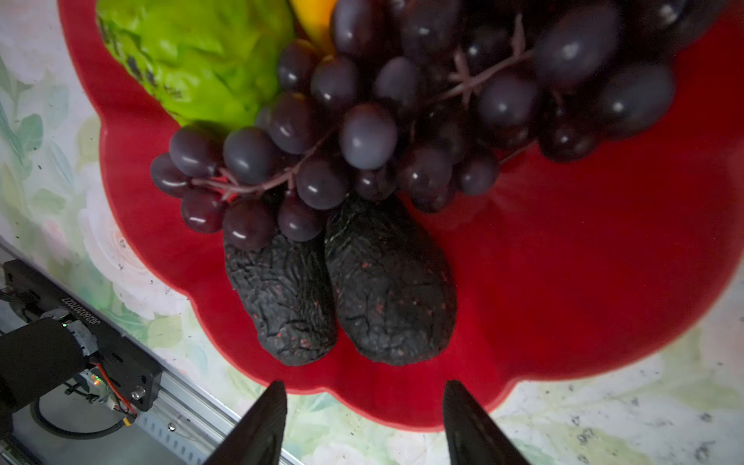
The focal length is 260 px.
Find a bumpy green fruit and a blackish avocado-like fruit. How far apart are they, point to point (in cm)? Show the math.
Bumpy green fruit: pixel (200, 50), depth ≈ 8.4 cm
Blackish avocado-like fruit: pixel (388, 268), depth ≈ 9.8 cm
Offset in the image plane ≈ 9.1 cm
Depth offset = 9.8 - 8.4 = 1.4 cm
Distance = √(offset in the image plane² + depth offset²) = √(9.1² + 1.4²) = 9.2 cm
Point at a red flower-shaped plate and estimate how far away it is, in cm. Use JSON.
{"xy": [595, 252], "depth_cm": 9.8}
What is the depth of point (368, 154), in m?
0.080
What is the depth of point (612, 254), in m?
0.093
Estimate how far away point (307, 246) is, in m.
0.113
